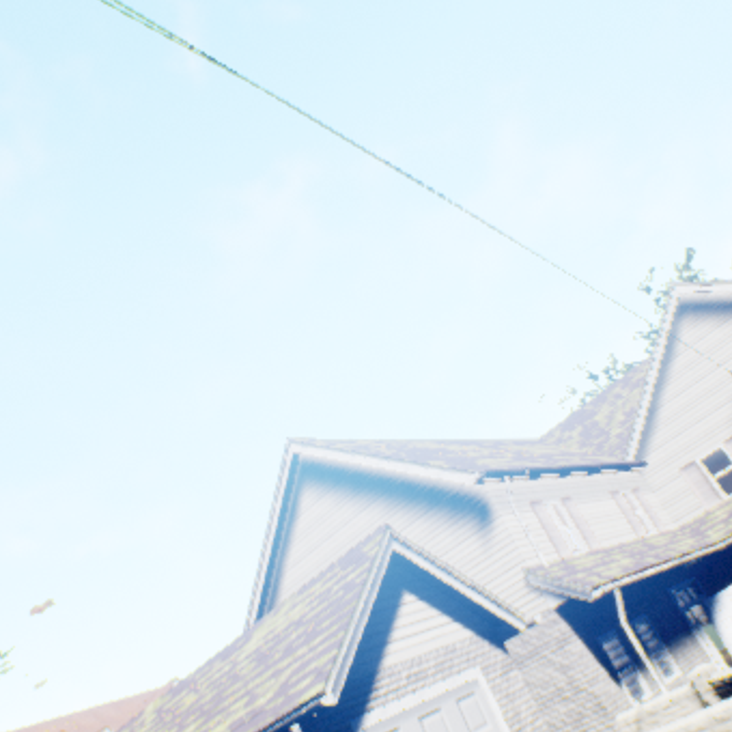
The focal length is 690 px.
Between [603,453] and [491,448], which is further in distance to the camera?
[603,453]

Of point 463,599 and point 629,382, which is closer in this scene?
point 463,599

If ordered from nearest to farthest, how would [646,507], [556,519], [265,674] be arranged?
[265,674], [556,519], [646,507]

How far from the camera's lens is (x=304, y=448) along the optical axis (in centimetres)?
2101

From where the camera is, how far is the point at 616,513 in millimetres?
21203

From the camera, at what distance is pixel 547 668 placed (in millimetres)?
15700

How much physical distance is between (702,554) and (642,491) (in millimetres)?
3960

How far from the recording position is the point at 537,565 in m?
16.5

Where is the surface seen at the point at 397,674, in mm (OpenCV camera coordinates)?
(536, 5214, 11636)

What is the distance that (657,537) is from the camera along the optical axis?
21.5m

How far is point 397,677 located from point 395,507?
25.0ft

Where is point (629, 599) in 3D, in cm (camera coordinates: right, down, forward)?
(703, 626, 1834)

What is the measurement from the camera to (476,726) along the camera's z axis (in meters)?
12.1

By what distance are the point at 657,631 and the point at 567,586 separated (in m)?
4.75

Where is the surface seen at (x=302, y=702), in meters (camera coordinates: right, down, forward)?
(-0.91, 4.89, 10.02)

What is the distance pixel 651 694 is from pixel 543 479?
229 inches

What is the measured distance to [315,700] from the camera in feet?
31.4

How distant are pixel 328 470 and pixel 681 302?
1367cm

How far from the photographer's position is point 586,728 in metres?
15.0

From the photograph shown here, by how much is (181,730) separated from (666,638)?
12476 millimetres

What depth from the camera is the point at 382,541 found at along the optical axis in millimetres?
12534

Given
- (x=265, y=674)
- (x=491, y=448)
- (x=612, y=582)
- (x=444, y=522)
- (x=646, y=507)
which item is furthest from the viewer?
(x=491, y=448)

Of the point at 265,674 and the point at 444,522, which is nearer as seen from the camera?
the point at 265,674
